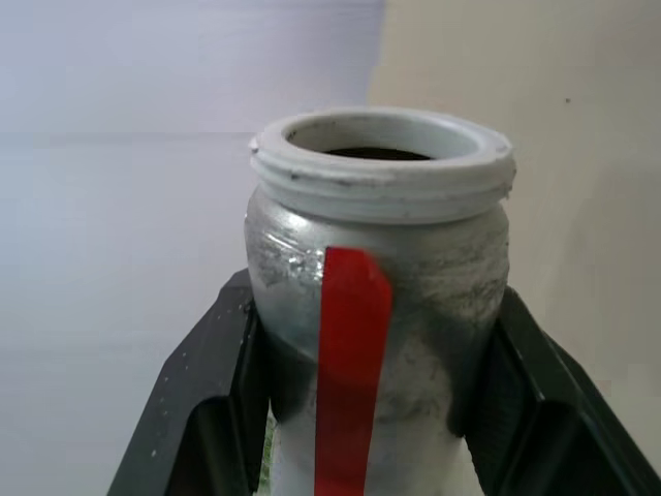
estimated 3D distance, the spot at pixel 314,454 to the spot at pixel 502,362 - 3.6 cm
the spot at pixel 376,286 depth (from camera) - 5.6 cm
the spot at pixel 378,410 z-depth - 6.5 cm
